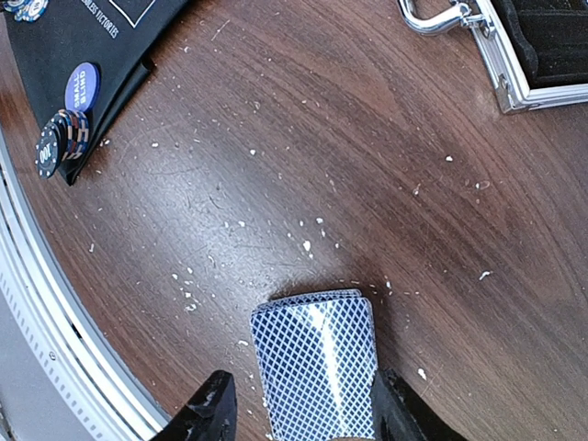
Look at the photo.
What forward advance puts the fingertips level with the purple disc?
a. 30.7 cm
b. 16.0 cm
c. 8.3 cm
b
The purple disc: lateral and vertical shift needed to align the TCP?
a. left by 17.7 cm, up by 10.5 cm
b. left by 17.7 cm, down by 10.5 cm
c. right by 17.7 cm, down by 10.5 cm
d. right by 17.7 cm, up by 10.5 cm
a
